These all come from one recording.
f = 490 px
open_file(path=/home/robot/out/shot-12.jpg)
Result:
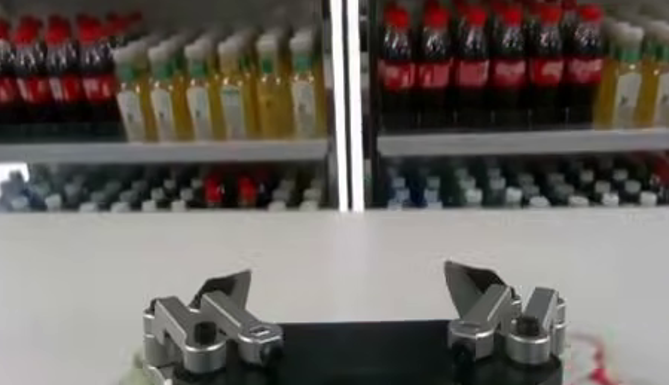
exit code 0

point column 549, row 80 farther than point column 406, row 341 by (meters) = 0.757
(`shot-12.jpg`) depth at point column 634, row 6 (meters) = 1.144
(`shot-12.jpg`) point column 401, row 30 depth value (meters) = 0.918
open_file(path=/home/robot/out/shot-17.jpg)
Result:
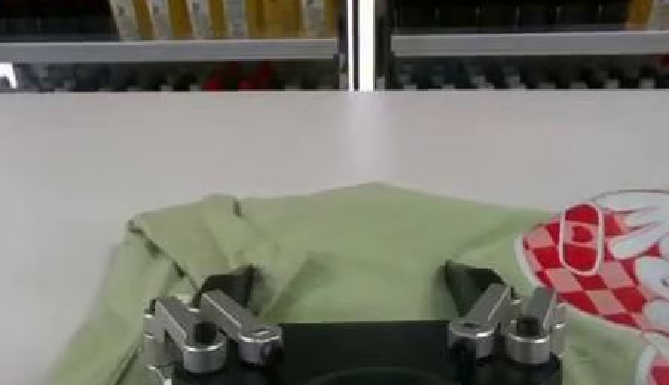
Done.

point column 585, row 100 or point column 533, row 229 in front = point column 533, row 229
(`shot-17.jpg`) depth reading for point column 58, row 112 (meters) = 0.444
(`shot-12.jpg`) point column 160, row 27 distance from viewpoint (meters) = 1.255
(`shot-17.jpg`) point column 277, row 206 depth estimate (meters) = 0.273
